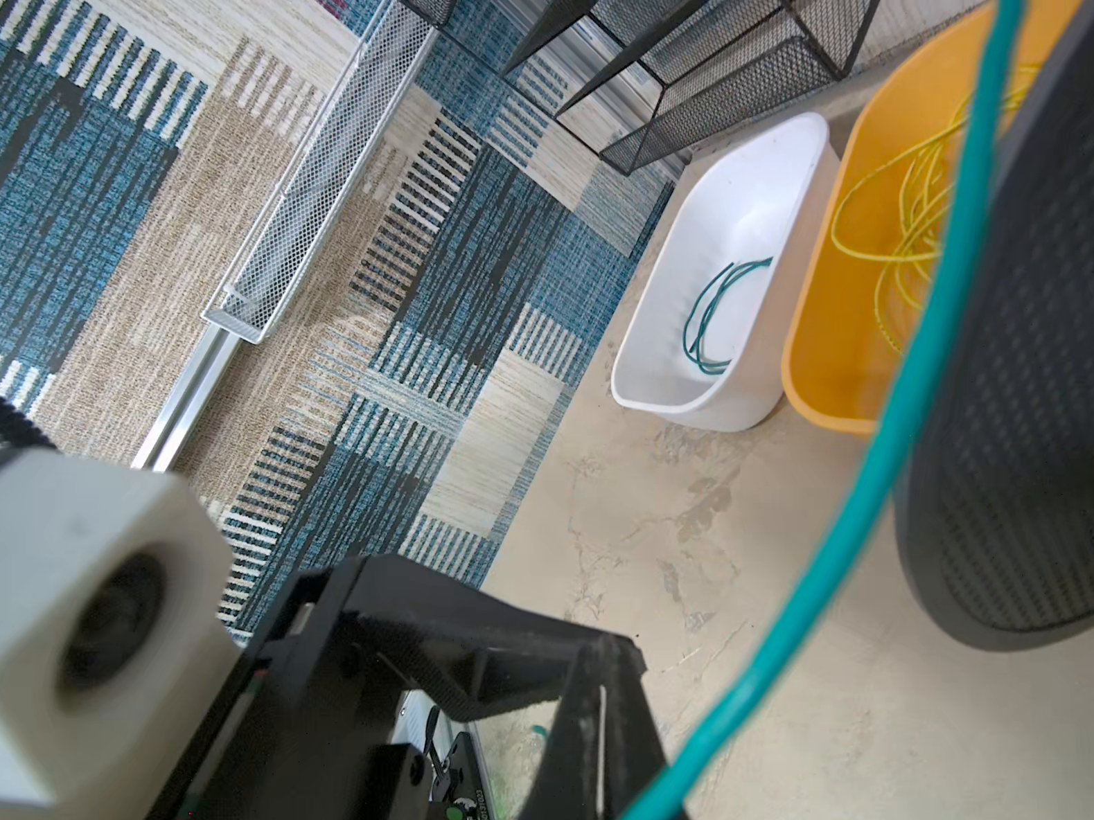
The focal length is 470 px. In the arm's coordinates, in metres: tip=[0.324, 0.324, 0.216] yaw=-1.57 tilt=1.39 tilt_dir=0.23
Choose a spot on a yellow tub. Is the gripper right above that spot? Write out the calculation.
Yellow tub: pixel (842, 361)
Going straight down, the gripper lands at: (596, 677)
Gap right in the image ≈ 0.037 m
Gap up in the image ≈ 0.198 m
Image right, in the arm's axes = (cos(yaw), sin(yaw)) = (cos(-1.57), sin(-1.57)) = (0.001, -1.000)
Image up, in the arm's axes = (-sin(yaw), cos(yaw)) = (1.000, 0.001)
Move = gap right × image right + gap up × image up = 0.037 × (0.001, -1.000) + 0.198 × (1.000, 0.001) = (0.198, -0.037) m
Goal = tip + move = (0.324, 0.324) + (0.198, -0.037) = (0.522, 0.287) m
Length of the move = √(0.198² + (-0.037)²) = 0.201 m
Lined up (within 0.02 m)? 0.201 ≥ 0.02, so no
